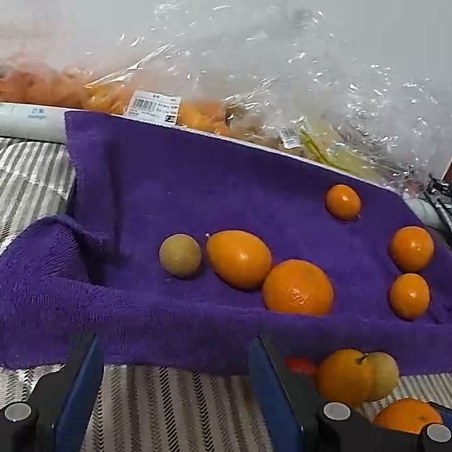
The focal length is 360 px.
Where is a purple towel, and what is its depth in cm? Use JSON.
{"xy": [86, 270], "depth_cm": 17.4}
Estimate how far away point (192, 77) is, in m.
0.375
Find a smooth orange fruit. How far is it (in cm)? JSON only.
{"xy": [295, 286], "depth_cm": 18.7}
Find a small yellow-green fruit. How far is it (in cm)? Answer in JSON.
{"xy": [181, 254], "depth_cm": 20.0}
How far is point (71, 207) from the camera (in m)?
0.192
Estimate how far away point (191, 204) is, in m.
0.276
